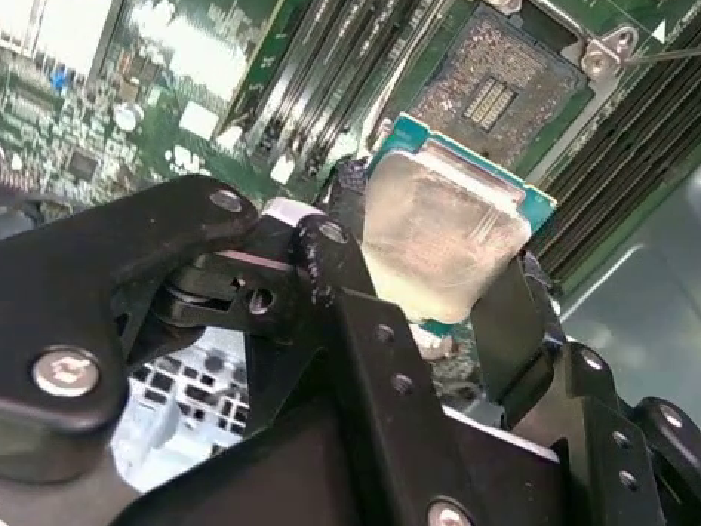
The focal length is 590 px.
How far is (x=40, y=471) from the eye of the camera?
0.060 m

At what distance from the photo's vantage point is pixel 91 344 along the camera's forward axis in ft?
0.219

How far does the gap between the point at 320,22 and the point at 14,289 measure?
0.572 ft

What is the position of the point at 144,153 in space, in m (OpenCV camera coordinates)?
(-0.086, -0.046, 0.254)

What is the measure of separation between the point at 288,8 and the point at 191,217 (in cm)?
12.0

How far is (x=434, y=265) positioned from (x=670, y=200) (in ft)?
0.504

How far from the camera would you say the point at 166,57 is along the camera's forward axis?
23.1 centimetres

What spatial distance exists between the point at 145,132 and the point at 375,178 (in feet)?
0.483

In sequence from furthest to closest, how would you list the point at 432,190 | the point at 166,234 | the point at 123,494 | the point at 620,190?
1. the point at 620,190
2. the point at 432,190
3. the point at 166,234
4. the point at 123,494

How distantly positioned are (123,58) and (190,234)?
0.168 m

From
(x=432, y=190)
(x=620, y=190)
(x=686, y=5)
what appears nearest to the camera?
(x=432, y=190)

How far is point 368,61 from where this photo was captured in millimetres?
222

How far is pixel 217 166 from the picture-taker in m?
0.256

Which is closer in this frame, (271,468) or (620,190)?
(271,468)

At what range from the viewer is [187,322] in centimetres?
10.0

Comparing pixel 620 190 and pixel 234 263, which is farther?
pixel 620 190

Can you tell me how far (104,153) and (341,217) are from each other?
166 mm

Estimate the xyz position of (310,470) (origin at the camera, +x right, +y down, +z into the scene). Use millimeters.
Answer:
(-5, 24, 68)

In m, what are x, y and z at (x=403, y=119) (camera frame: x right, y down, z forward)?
(0.012, -0.032, 0.132)

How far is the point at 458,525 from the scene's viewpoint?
0.062m

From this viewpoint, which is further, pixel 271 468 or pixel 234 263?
pixel 234 263

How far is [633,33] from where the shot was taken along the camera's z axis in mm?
209

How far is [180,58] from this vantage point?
0.230 meters
